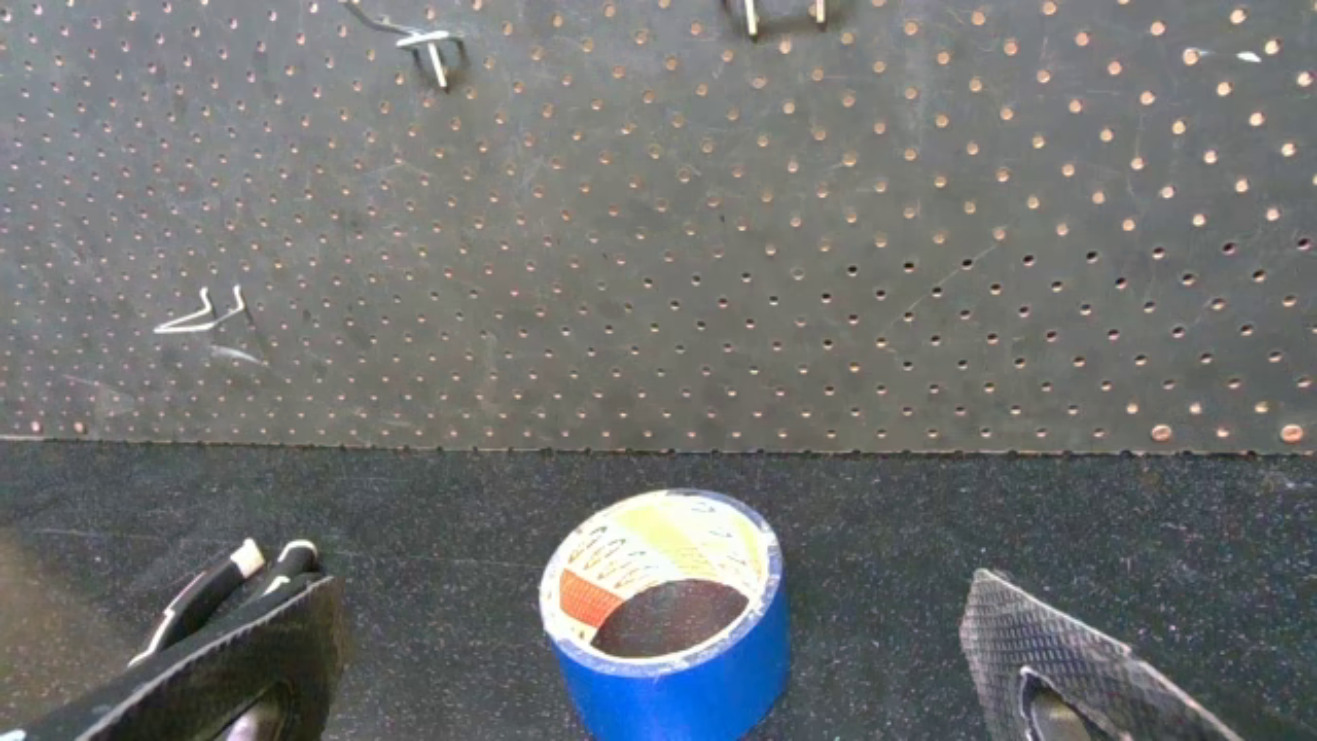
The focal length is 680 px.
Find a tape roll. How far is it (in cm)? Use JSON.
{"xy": [673, 676], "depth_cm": 21.4}
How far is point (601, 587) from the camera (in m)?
0.29
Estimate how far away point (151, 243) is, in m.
0.43
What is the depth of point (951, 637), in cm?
26.3
